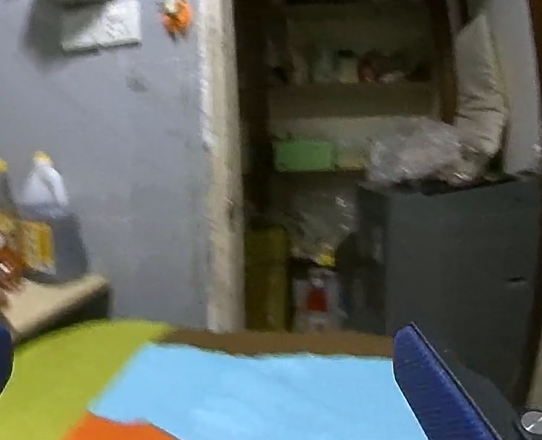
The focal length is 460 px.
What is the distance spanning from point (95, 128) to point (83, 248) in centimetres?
24.5

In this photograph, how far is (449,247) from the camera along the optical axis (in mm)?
1155

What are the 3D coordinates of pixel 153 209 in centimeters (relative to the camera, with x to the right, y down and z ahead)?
(-22.1, -1.8, 85.1)

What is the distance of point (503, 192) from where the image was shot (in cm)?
114.0

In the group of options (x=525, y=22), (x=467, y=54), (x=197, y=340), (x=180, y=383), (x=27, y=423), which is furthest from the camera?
(x=467, y=54)

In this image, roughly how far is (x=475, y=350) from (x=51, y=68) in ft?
4.261

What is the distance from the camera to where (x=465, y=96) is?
1.656m

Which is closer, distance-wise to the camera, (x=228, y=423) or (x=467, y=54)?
(x=228, y=423)

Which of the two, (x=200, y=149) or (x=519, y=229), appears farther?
(x=519, y=229)

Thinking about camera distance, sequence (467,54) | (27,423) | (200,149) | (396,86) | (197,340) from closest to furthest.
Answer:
1. (27,423)
2. (197,340)
3. (200,149)
4. (467,54)
5. (396,86)

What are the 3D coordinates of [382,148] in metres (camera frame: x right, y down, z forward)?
(0.330, -0.204, 1.305)

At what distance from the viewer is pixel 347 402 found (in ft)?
1.348

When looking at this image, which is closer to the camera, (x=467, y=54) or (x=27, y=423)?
(x=27, y=423)

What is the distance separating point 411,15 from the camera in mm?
1937

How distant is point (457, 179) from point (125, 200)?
2.893 ft

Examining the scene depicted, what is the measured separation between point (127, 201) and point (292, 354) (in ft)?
1.608

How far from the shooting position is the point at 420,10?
1.905 metres

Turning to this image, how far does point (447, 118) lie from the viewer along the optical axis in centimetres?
191.2

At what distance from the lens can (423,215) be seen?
114.7 centimetres

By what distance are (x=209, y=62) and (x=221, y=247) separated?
13.65 inches

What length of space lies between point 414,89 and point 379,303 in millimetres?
1145

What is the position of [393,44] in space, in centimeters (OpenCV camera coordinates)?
(59.1, -79.7, 197.6)

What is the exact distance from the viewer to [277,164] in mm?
1983
